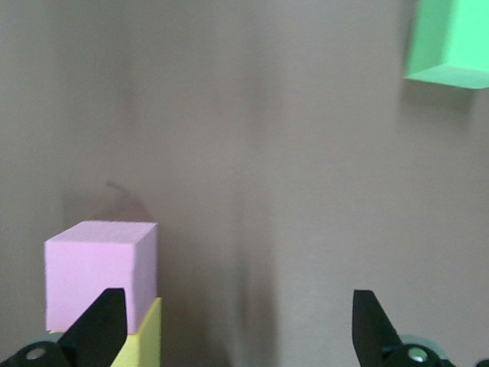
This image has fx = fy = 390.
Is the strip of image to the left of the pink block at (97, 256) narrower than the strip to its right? yes
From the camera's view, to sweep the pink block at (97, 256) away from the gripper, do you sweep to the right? no
